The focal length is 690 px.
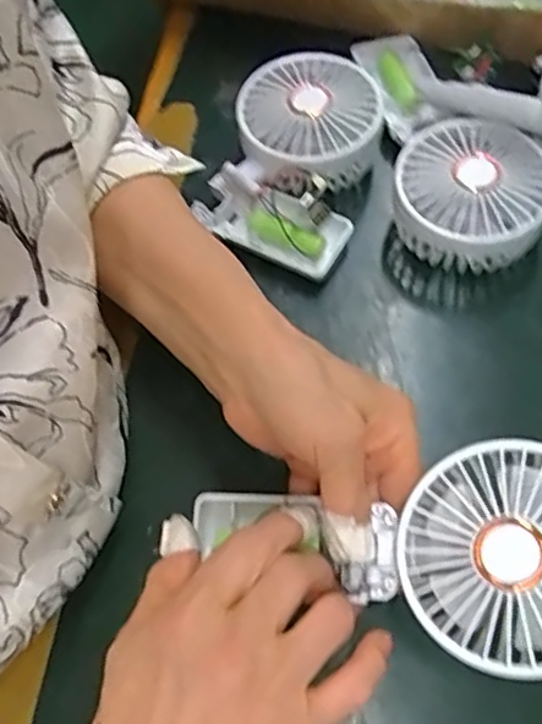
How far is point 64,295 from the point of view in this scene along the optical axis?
28.1 cm

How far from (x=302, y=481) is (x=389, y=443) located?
56 mm

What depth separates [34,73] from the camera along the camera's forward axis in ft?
0.810

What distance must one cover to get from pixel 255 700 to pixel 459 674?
11.5 centimetres

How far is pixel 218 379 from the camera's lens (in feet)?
1.035

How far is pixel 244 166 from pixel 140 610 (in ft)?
0.908

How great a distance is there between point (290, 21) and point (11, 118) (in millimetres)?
319

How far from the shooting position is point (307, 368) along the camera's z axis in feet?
0.939

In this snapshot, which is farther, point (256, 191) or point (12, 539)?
point (256, 191)

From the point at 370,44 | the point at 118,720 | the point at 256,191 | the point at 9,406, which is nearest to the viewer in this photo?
the point at 118,720

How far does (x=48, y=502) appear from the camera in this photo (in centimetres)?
29.1

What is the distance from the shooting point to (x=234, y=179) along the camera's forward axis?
430mm

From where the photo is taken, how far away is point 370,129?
0.419 meters

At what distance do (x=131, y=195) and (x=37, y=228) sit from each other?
4.00 inches

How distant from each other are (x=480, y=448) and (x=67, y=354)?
0.561ft

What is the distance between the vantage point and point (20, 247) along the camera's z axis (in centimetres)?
26.0

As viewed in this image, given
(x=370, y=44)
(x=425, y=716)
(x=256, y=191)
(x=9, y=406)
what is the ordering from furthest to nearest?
(x=370, y=44)
(x=256, y=191)
(x=425, y=716)
(x=9, y=406)

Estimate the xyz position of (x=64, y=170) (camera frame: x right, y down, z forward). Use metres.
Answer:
(-0.082, -0.076, 0.278)

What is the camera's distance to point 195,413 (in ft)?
1.264

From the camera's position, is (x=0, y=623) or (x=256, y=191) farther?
(x=256, y=191)

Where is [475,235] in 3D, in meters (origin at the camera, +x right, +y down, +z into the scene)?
(0.110, -0.068, 0.375)

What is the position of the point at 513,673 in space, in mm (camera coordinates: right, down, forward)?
(89, 115, 248)
